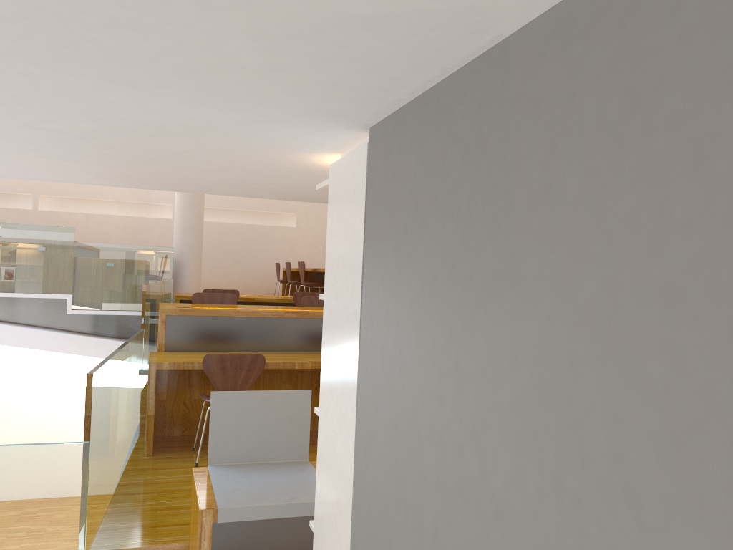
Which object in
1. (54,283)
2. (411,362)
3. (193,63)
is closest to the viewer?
(193,63)

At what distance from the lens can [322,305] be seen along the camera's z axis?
5.87m

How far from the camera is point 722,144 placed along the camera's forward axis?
1.74 ft

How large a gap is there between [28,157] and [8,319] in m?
5.96

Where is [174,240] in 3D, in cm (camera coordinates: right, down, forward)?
(-286, -51, 944)

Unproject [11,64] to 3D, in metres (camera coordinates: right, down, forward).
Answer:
(-0.61, -0.36, 1.09)

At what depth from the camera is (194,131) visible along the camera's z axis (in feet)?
5.13

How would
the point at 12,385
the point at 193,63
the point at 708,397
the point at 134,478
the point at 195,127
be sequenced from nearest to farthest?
the point at 708,397 → the point at 193,63 → the point at 195,127 → the point at 134,478 → the point at 12,385

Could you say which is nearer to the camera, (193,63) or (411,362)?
(193,63)

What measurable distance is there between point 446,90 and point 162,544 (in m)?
2.49

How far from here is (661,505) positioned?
1.89 feet

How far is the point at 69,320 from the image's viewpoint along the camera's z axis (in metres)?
7.41

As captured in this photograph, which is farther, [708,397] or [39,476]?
[39,476]

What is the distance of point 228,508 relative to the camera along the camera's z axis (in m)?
2.33

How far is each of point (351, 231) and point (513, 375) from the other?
2.66 feet

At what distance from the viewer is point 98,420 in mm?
2773

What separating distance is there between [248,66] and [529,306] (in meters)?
0.61

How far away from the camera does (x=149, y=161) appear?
204 centimetres

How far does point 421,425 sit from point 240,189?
1.77m

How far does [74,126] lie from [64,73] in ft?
1.54

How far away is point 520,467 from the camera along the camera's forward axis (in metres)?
0.80

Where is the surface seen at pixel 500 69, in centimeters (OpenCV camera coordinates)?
(19, -29, 89)

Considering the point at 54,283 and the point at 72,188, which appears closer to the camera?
the point at 54,283
